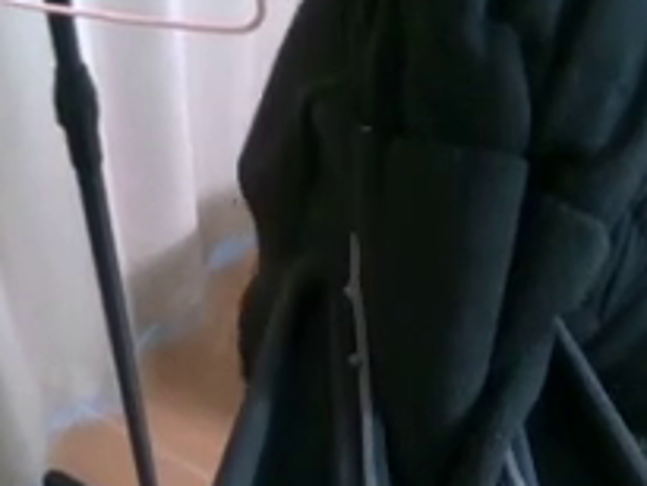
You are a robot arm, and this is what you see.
What's the distance to the point at (216, 238) from the camera position?
[A] 5 feet
[B] 9 feet
[C] 14 feet
[D] 3 feet
A
Which is further into the scene, the point at (190, 250) or the point at (39, 310)?
[A] the point at (190, 250)
[B] the point at (39, 310)
A
Find the real distance, not the image one, between the point at (42, 48) and the point at (190, 250).
[A] 3 feet
[B] 2 feet
[C] 1 foot
[D] 6 feet
B
Please compare the point at (1, 358) and the point at (42, 48) and say which is nearer to the camera.
[A] the point at (42, 48)
[B] the point at (1, 358)
A
Distance of the point at (39, 200) from the lens?
[A] 4 feet
[B] 2 feet
A
the point at (33, 153) further than 8 feet from cam
[A] Yes
[B] No
B
